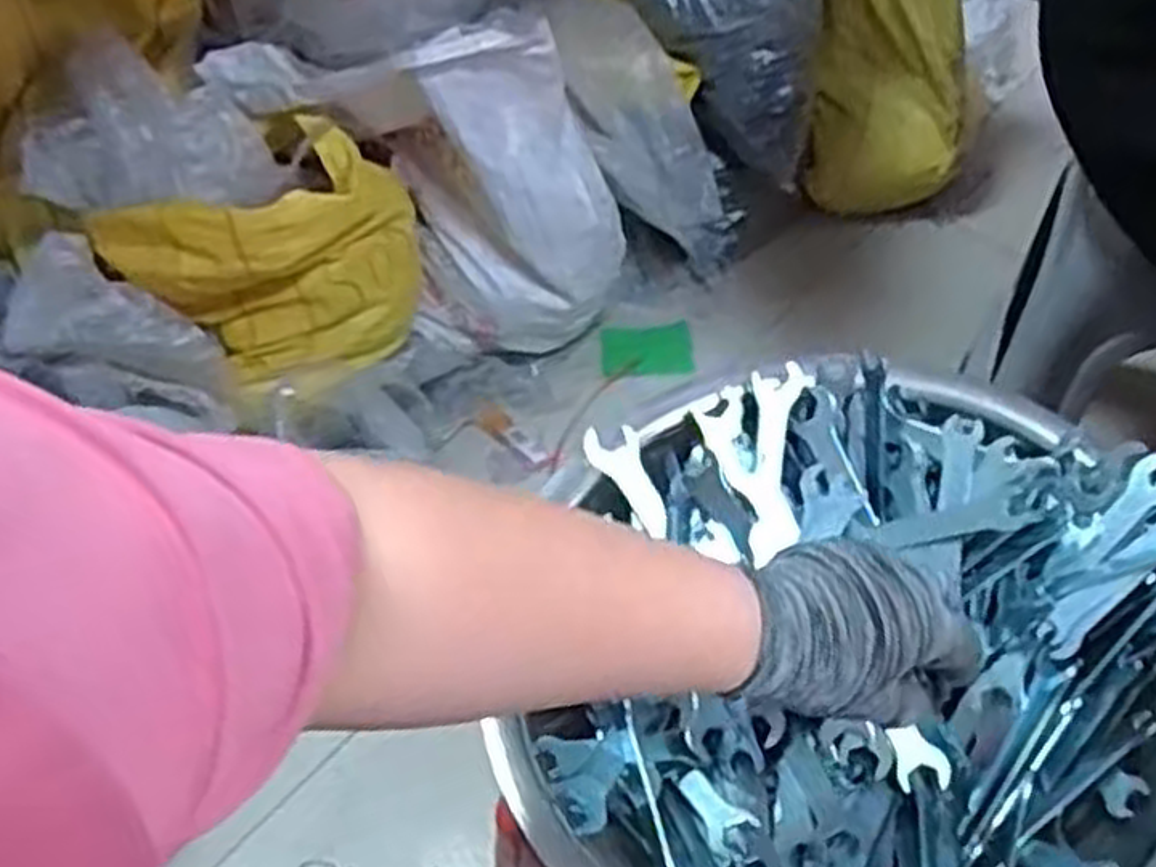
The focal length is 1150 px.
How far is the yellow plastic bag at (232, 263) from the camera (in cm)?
120.2
